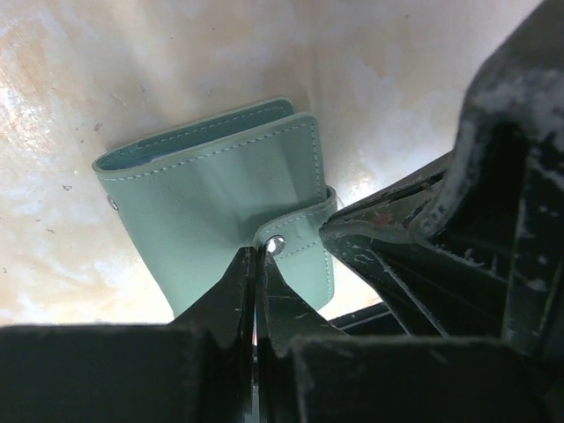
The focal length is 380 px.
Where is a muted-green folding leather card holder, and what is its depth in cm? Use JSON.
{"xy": [215, 185], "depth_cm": 13.4}
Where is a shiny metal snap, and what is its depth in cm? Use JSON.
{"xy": [274, 242], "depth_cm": 14.9}
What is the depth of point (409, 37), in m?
0.13
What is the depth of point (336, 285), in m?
0.20
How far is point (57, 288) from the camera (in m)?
0.17
